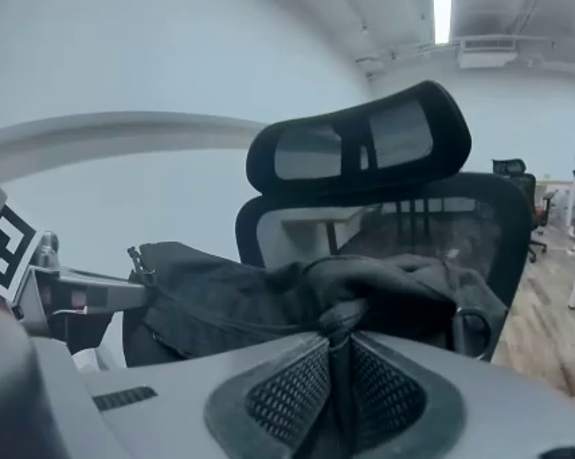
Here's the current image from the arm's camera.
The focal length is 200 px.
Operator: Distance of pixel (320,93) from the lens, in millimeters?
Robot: Around 1959 millimeters.
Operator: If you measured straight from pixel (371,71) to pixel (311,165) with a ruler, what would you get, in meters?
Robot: Roughly 4.174 meters.
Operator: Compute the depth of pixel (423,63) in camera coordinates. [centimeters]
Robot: Pixel (423,63) sits about 250.9 centimeters away.
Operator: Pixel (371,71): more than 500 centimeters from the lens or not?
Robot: No
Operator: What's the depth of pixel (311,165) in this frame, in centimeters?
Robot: 33.8 centimeters.
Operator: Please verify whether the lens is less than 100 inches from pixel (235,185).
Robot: Yes
